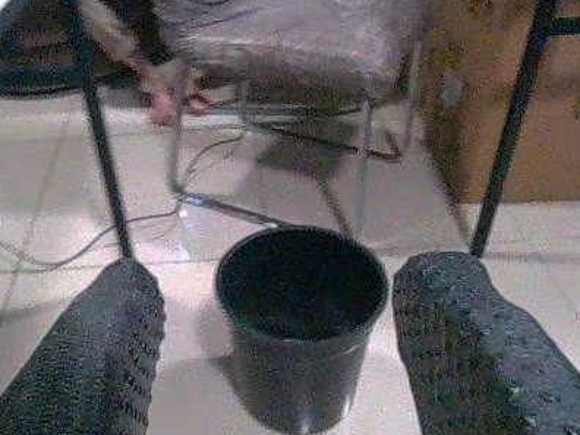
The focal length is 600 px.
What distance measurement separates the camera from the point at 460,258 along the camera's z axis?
9.8cm

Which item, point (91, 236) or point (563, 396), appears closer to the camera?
point (563, 396)

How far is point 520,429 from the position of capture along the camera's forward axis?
6.4 cm

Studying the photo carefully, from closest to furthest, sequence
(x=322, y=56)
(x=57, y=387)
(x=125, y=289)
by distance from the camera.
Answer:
(x=57, y=387), (x=125, y=289), (x=322, y=56)

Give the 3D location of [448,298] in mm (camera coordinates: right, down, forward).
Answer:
(22, 11, 85)

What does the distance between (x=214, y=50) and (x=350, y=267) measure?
489 mm

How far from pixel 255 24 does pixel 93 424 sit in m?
1.175

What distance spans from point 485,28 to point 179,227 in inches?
29.25

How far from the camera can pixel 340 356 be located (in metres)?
0.824

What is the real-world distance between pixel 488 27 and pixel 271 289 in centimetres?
66.1

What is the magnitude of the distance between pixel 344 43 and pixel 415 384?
1.039 m

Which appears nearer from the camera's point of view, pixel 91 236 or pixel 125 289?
pixel 125 289

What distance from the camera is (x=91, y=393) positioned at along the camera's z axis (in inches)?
2.52

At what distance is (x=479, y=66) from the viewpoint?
125.5 centimetres

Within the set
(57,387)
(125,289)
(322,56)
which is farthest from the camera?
(322,56)

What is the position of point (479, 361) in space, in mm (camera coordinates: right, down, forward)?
(22, 17, 73)

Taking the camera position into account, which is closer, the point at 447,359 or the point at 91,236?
the point at 447,359

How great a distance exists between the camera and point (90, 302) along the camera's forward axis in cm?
8.1

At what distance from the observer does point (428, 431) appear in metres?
0.091

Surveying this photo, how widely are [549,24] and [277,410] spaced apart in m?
0.728

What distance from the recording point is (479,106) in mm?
1264

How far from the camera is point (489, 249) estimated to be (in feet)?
4.278

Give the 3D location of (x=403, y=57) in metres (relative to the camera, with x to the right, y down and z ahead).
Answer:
(0.205, -0.290, 1.135)
